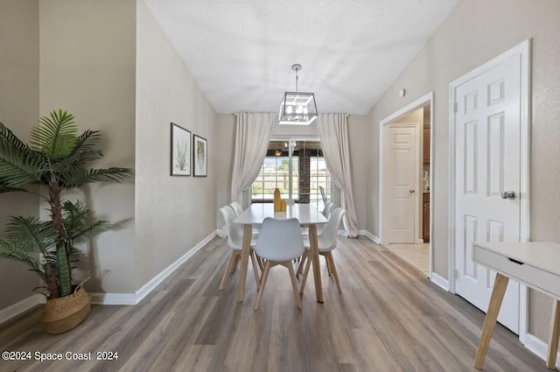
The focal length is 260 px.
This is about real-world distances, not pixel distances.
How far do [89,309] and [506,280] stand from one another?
293cm

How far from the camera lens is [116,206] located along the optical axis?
7.41ft

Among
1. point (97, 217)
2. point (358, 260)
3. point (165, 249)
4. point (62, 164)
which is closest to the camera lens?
point (62, 164)

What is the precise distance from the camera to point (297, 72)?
367 centimetres

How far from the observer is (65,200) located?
2.24m

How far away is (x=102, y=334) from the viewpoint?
183cm

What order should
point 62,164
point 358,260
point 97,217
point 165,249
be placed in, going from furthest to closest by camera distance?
point 358,260 → point 165,249 → point 97,217 → point 62,164

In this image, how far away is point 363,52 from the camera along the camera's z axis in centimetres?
324

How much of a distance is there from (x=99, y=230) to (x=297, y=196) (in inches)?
146

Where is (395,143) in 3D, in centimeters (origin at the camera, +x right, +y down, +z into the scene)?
(197, -72, 434)

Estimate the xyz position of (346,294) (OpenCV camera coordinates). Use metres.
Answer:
(0.64, 1.05, 2.47)

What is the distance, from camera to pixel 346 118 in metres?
4.99

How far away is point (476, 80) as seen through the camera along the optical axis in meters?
2.23

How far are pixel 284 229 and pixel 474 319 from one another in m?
1.69

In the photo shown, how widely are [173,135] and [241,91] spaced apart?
1.64 metres

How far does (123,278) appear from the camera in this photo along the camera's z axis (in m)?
2.28

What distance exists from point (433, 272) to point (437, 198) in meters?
0.82

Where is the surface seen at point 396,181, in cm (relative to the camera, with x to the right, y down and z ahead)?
(200, -7, 436)

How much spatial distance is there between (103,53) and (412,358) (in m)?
3.33

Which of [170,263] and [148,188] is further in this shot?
[170,263]

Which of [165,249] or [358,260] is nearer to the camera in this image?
[165,249]

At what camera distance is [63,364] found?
1531mm
